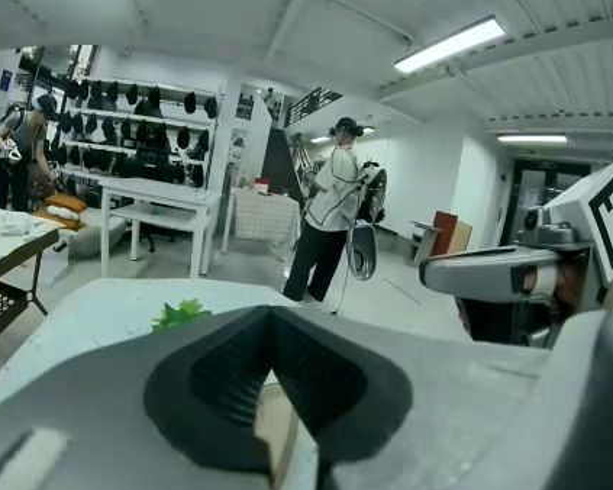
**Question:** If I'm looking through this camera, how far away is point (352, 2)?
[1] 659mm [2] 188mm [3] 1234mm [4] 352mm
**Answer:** 3

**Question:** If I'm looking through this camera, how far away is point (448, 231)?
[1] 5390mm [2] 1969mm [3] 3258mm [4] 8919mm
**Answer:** 3

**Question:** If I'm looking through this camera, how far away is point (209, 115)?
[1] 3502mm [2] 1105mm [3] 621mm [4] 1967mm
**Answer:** 4

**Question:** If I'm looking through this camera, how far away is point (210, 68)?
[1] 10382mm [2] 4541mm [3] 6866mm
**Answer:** 2

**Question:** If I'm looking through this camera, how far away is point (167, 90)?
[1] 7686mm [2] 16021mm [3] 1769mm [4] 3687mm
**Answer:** 3

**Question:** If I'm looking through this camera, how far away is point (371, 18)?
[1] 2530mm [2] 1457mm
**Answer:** 2

